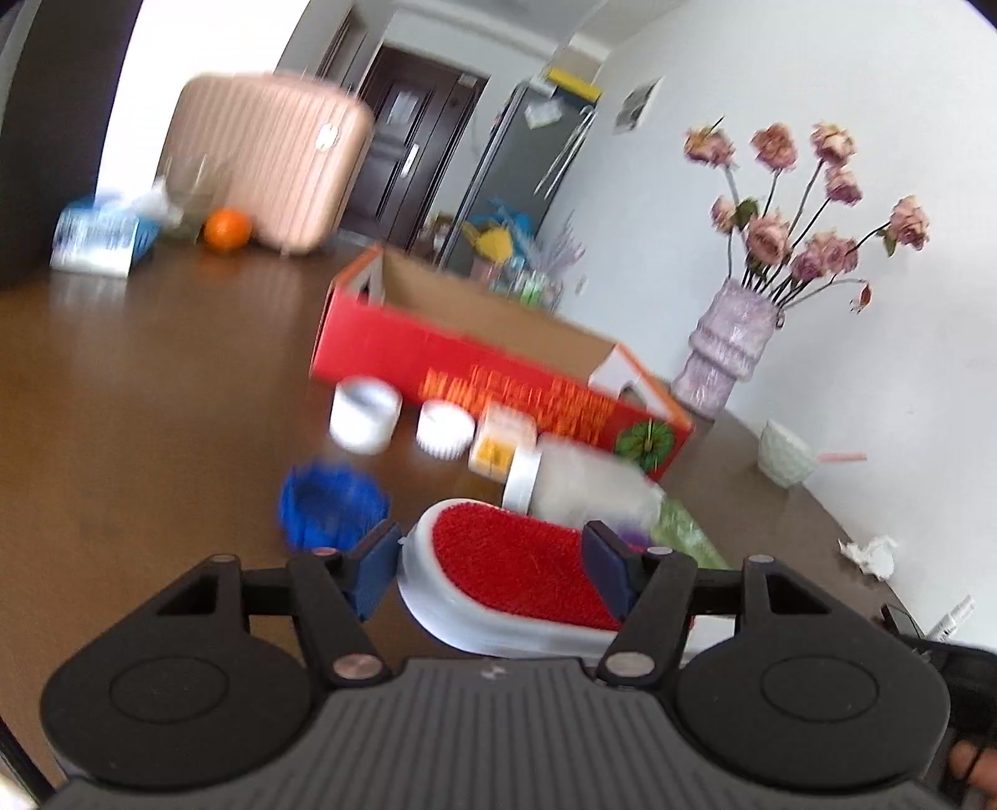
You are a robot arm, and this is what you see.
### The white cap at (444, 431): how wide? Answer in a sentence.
A grasp on the white cap at (444, 431) requires a jaw opening of about 4 cm.

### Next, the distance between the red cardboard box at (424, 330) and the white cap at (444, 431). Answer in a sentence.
Taking depth into account, the red cardboard box at (424, 330) and the white cap at (444, 431) are 7 cm apart.

